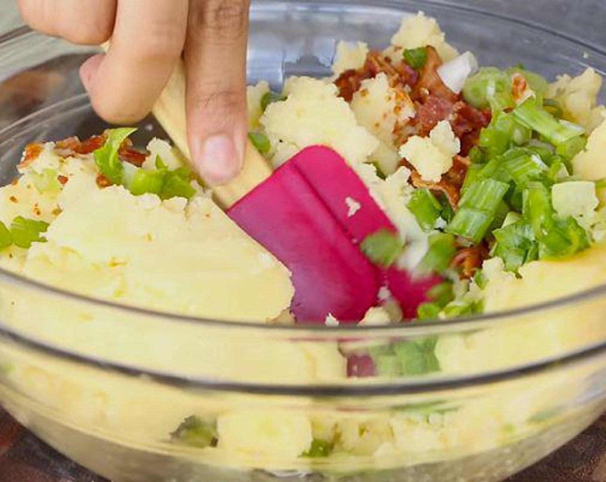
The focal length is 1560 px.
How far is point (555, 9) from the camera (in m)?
0.810
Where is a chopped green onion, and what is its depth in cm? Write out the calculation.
Pixel: (546, 123)
Endpoints: (515, 108), (578, 136)
Apparent size = √((578 - 515)² + (136 - 108)²) = 69 px
Actual size ≈ 2.5 cm
Distance = focal length · actual size / apparent size = 1560 · 2.5 / 69 = 56.5 cm
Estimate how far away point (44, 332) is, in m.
0.471
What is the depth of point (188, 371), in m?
0.459
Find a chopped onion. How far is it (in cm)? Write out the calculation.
Pixel: (458, 71)
Endpoints: (445, 84), (474, 56)
Apparent size = √((474 - 445)² + (84 - 56)²) = 40 px
Actual size ≈ 1.6 cm
Distance = focal length · actual size / apparent size = 1560 · 1.6 / 40 = 62.4 cm
